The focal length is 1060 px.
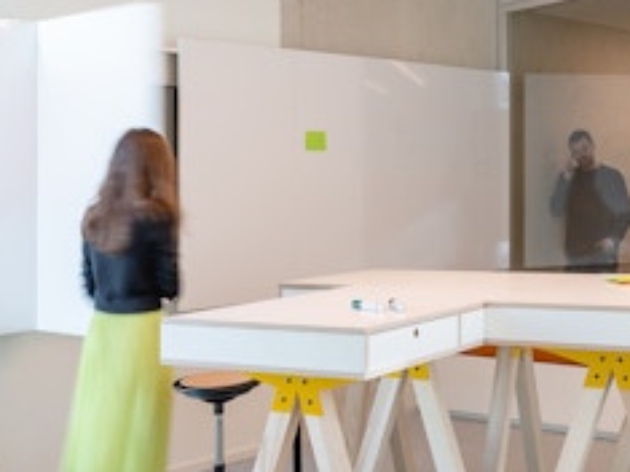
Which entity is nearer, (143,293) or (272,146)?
(143,293)

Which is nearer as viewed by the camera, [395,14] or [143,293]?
[143,293]

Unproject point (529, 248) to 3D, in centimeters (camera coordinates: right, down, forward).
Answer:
(147, 8, 711)

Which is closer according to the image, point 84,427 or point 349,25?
point 84,427

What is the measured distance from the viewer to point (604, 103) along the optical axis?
21.5 ft

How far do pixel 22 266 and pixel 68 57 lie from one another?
37.2 inches

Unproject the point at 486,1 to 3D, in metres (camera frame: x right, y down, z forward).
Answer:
(1.18, -1.61, 7.16)

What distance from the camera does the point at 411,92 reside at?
6443 millimetres

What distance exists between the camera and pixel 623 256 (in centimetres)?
640

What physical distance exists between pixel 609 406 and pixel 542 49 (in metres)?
2.62

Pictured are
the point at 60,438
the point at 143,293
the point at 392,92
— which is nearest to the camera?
the point at 143,293

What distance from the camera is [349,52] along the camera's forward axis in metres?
6.40

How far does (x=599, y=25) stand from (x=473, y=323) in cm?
390

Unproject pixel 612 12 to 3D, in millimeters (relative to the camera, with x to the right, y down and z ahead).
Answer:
(1874, -1410, 6481)

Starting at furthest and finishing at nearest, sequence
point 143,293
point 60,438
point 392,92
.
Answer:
point 392,92 → point 60,438 → point 143,293

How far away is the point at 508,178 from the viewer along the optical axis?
7046 millimetres

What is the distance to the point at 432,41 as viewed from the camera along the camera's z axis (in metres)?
6.87

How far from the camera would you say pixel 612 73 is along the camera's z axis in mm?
6481

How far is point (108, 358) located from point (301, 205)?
7.25ft

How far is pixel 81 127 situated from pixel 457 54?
3.15m

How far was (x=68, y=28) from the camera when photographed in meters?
4.71

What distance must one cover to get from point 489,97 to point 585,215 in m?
1.01

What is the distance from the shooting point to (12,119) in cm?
479
